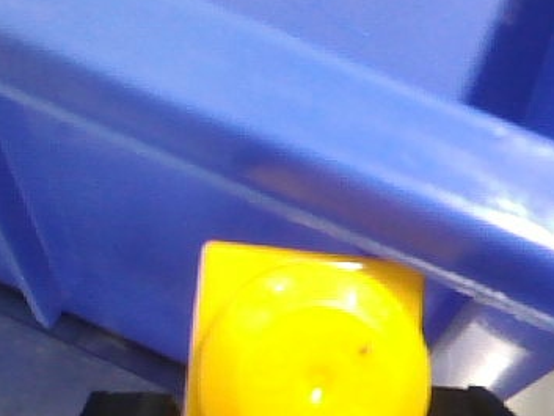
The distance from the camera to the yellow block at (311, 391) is 81 mm.
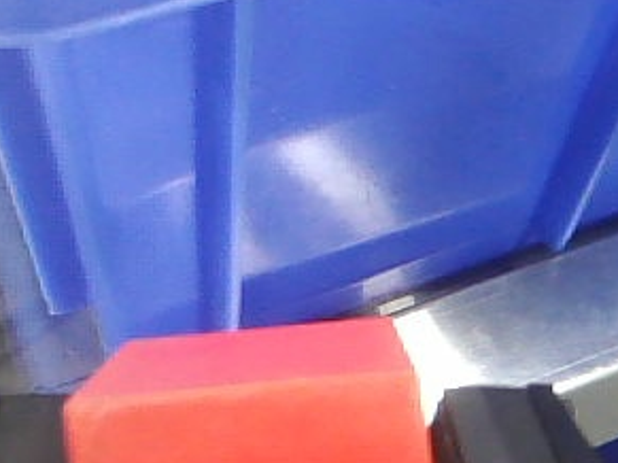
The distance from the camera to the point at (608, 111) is 249 mm.
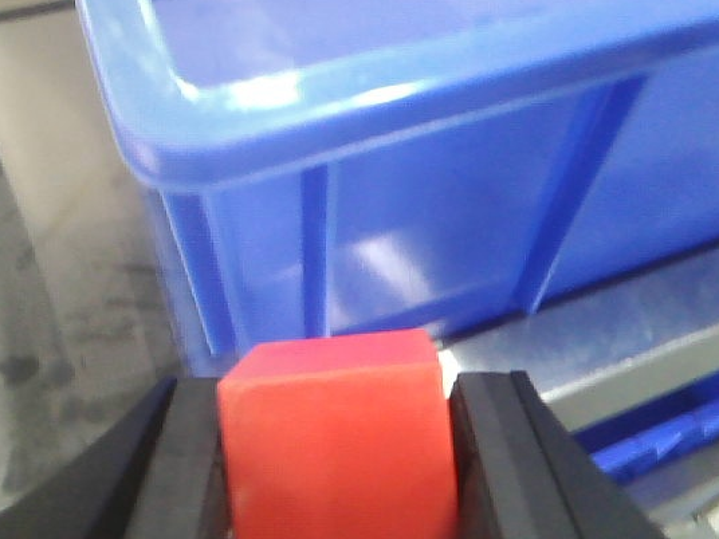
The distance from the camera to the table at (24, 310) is 307 mm.
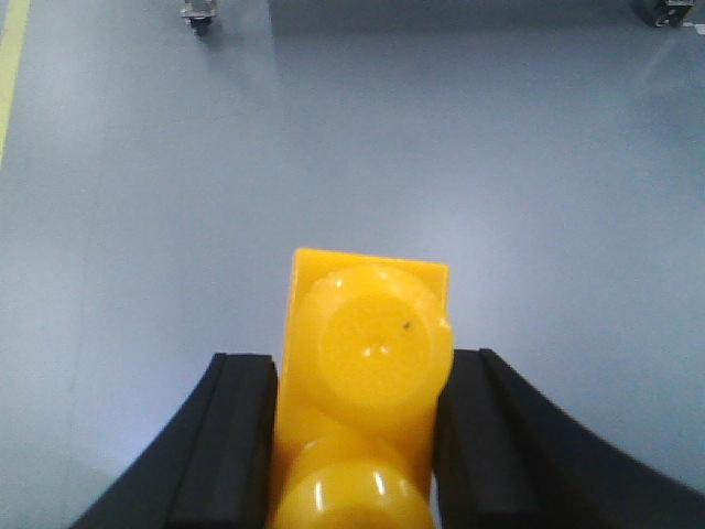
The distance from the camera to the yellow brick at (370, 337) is 108 mm.
